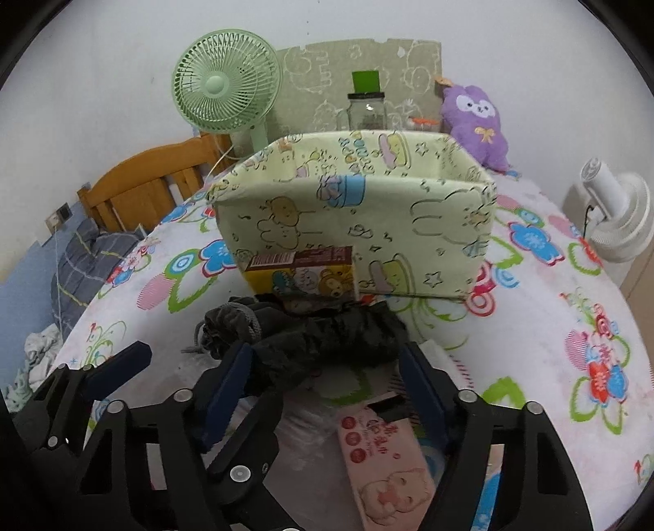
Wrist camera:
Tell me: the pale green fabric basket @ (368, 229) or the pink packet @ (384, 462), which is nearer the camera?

the pink packet

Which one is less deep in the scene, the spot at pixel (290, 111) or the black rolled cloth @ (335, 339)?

the black rolled cloth @ (335, 339)

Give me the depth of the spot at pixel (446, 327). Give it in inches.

~6.5 inches

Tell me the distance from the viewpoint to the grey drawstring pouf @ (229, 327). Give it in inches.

~5.2 inches

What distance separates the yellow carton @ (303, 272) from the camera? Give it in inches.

~6.1 inches

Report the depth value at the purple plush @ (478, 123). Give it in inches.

~13.8 inches

